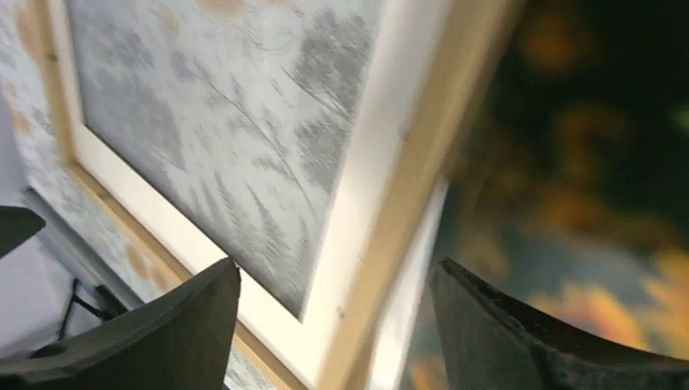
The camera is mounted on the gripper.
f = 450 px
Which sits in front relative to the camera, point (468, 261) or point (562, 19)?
Point (562, 19)
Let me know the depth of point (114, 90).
32.2 cm
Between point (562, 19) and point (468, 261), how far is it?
9.1 cm
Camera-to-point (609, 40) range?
12.3 cm
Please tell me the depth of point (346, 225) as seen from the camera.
21.7 cm
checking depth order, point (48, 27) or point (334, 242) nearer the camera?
Point (334, 242)
